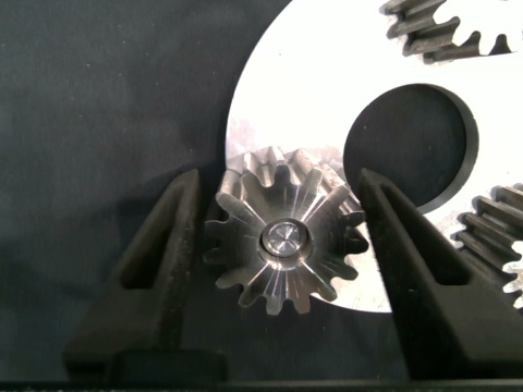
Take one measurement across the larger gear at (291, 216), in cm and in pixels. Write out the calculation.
Actual size ≈ 4.5 cm
Opposite edges: (266, 299), (310, 157)
Apparent size = √((310 − 266)² + (299 − 157)²) = 149 px
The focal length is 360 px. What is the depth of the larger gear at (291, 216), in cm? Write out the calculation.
Depth = focal length × actual size / apparent size = 360 × 4.5 / 149 = 10.9 cm
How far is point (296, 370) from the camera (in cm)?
16.8
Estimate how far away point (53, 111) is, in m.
0.130
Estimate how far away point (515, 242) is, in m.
0.112
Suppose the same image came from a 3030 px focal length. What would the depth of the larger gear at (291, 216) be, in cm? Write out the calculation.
Depth = focal length × actual size / apparent size = 3030 × 4.5 / 149 = 91.5 cm
